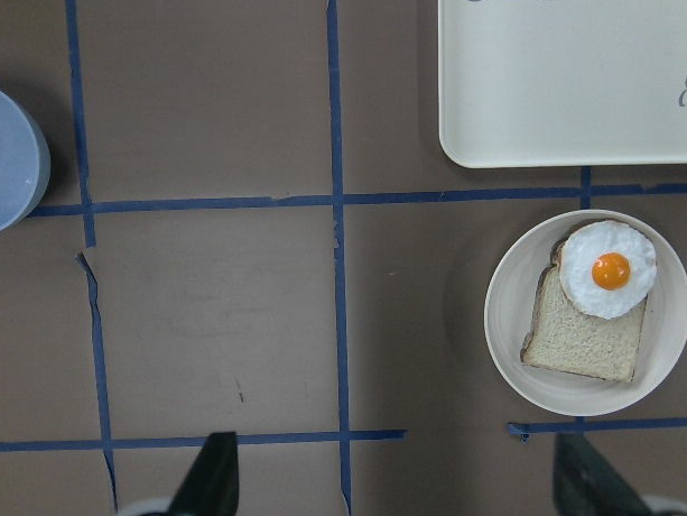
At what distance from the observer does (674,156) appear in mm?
495

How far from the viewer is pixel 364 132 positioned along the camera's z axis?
0.499m

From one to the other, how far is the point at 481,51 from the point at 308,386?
368mm

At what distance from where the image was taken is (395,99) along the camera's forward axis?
1.623 feet

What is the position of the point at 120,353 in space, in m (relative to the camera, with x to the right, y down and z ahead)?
(-0.224, 0.096, 0.526)

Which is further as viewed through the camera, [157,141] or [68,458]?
[68,458]

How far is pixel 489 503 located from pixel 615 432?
5.92 inches

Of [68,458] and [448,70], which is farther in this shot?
[68,458]

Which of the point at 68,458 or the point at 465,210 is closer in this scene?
the point at 465,210

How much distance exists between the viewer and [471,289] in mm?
515

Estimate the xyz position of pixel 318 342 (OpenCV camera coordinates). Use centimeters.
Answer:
(-2.5, 8.5, 52.3)

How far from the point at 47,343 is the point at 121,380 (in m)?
0.082

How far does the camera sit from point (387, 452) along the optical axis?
1.753 ft

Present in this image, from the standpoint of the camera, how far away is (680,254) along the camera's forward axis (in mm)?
510

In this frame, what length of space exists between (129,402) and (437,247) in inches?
13.72

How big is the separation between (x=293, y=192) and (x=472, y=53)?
8.48 inches

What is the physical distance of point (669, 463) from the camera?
1.751ft

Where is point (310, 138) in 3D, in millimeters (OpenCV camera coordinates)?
(-31, -115, 500)

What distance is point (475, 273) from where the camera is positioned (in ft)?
1.684

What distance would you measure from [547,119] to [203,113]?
330mm

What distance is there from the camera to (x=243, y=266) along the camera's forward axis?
515mm
